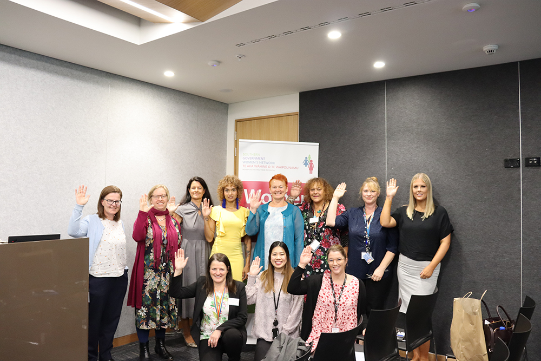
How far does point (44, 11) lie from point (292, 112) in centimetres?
318

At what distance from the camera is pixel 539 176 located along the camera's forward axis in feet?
12.6

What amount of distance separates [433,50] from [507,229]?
1915mm

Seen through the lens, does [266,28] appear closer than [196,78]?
Yes

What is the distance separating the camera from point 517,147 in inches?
156

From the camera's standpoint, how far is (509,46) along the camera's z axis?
11.8 feet

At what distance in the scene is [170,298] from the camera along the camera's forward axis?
13.5 ft

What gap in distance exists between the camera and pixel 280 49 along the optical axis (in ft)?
12.4

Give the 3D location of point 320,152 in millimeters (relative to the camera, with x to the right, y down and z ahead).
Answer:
(642, -358, 5176)

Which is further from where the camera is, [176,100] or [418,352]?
[176,100]

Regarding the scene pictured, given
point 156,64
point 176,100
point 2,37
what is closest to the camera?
point 2,37

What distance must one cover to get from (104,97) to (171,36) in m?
1.48

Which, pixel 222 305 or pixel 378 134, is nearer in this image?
pixel 222 305

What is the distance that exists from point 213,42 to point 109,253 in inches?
85.1

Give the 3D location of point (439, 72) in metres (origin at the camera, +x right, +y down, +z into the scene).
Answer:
(1.86, -1.19, 4.39)

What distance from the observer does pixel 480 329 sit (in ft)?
9.39

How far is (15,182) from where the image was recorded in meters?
3.79

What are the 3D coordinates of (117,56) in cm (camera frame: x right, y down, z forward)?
(-156, -127, 406)

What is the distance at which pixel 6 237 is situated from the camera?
3719mm

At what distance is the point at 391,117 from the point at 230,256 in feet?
8.06

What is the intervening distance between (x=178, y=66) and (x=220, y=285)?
2.39 metres

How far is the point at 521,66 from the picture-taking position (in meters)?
3.98

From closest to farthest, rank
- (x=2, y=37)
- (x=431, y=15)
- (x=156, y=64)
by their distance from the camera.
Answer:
(x=431, y=15), (x=2, y=37), (x=156, y=64)
